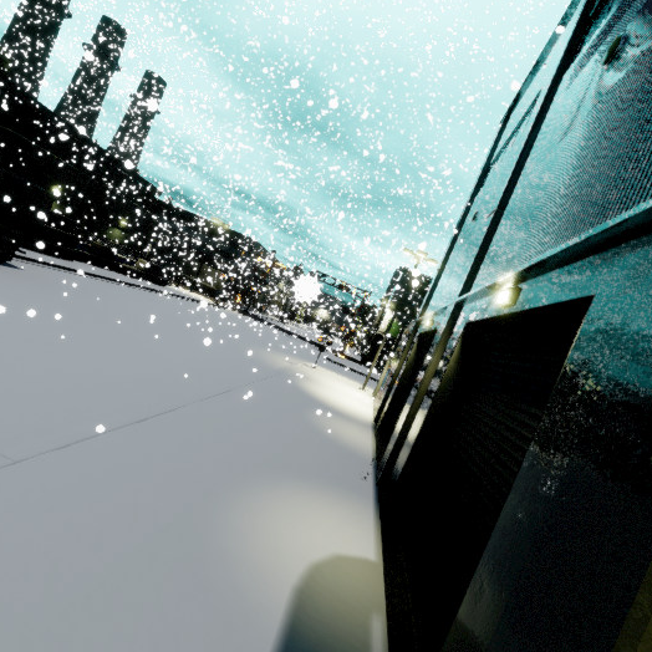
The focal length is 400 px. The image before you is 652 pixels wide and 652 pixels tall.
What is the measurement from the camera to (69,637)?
3228 mm

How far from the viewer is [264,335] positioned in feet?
130

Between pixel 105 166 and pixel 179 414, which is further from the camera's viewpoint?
pixel 105 166

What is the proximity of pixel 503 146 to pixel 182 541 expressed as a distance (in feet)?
55.6

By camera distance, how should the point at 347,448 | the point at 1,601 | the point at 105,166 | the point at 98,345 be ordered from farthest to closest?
the point at 105,166 > the point at 98,345 > the point at 347,448 > the point at 1,601

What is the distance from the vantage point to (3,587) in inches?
135

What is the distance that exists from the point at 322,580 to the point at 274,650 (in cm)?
143

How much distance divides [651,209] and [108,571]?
5.74 metres

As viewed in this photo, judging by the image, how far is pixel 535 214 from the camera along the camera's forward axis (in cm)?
675

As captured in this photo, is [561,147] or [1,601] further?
[561,147]

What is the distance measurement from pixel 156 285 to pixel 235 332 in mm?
13868

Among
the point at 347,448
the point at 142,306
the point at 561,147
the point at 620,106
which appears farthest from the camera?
the point at 142,306

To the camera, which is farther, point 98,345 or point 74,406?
point 98,345

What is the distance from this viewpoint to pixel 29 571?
3660 mm

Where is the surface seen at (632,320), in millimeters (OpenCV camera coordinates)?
(2027, -36, 2544)

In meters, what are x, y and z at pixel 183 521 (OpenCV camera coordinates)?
(-1.85, 2.56, 5.23)

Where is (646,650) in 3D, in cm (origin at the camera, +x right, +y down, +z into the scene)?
(138, 140, 163)

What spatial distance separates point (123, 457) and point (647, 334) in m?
6.69

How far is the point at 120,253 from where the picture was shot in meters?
37.3

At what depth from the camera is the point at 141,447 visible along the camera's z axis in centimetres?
677

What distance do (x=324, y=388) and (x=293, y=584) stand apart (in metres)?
15.9

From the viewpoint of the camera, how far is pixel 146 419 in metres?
7.94

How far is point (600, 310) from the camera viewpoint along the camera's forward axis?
3.40 m
